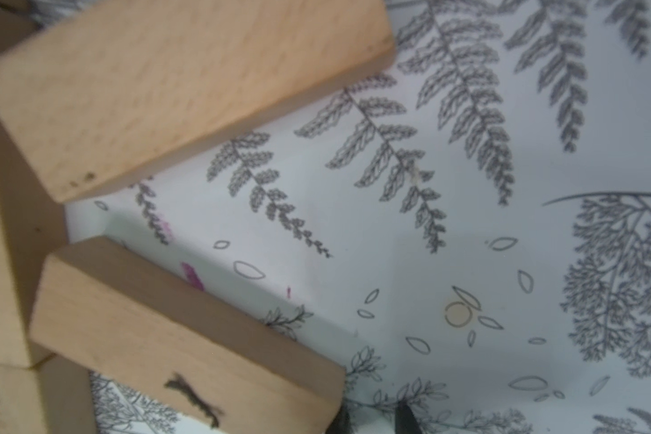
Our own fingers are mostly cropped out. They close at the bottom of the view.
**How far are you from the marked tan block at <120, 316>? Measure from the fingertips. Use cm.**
7.3 cm

